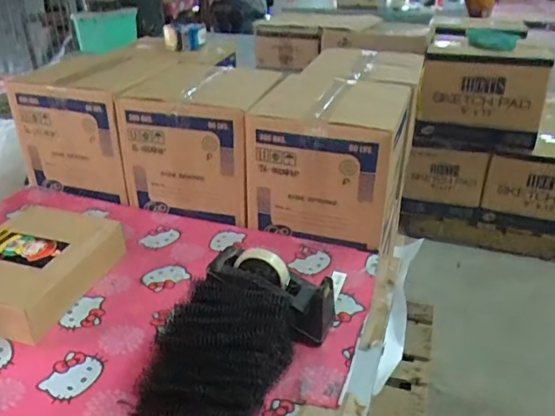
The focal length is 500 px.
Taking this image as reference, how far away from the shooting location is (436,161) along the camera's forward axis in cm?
210.7

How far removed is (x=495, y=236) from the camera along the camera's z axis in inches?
85.61

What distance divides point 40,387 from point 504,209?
77.43 inches

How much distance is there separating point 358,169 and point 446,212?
1373mm

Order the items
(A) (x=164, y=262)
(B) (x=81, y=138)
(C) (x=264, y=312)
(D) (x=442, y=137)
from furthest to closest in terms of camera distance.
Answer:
1. (D) (x=442, y=137)
2. (B) (x=81, y=138)
3. (A) (x=164, y=262)
4. (C) (x=264, y=312)

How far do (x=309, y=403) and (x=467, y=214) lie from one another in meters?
1.686

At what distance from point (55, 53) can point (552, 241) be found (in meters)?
2.536

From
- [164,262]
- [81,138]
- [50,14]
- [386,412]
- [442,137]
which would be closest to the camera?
[164,262]

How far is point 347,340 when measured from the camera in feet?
2.557

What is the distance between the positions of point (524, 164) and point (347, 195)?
1438 millimetres

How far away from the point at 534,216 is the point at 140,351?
192.6 centimetres

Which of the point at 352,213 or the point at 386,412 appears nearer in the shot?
the point at 352,213

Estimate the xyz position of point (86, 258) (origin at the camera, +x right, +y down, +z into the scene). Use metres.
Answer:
(-0.332, 0.088, 0.860)

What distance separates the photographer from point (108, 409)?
0.657 metres

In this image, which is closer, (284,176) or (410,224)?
(284,176)

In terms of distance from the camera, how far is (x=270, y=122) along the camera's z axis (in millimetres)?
893

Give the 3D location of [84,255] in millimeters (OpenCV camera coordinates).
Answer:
(-334, 83, 859)

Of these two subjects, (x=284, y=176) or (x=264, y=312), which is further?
(x=284, y=176)

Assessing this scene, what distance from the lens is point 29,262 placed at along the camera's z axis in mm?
820

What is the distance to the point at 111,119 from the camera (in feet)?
3.296

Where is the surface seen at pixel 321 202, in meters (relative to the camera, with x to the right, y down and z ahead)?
(0.085, -0.011, 0.959)

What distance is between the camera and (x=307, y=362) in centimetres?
73.6

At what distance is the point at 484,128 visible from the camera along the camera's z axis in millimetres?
2055
